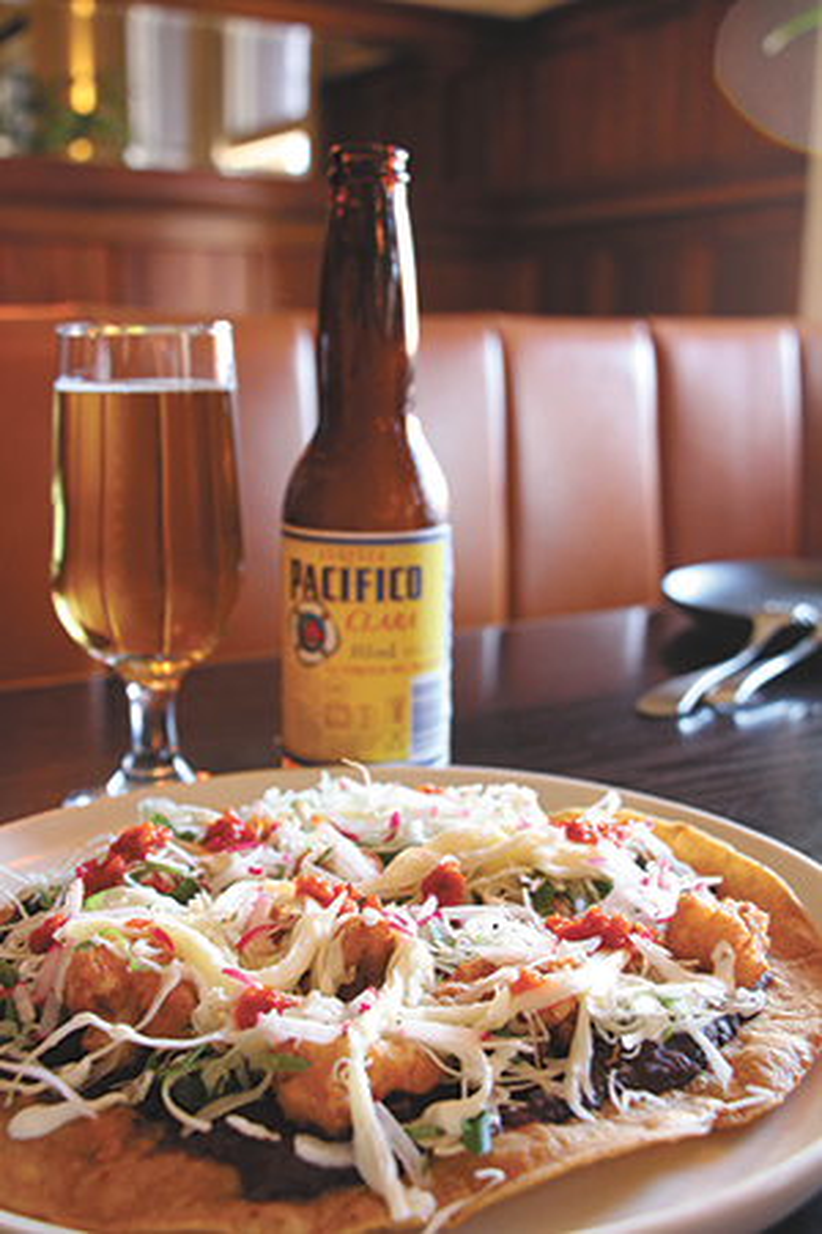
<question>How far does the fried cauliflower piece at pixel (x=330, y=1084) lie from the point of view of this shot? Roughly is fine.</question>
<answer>~18 in</answer>
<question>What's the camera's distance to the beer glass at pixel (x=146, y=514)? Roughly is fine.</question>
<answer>~27 in</answer>
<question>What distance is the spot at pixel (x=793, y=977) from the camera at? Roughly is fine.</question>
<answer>~21 in</answer>
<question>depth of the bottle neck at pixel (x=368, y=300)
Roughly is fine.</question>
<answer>~26 in</answer>
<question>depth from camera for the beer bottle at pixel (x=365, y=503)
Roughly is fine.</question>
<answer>~27 in</answer>
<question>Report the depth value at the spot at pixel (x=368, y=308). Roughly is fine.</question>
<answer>~26 in</answer>
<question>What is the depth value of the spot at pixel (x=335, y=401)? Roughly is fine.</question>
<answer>~27 in</answer>
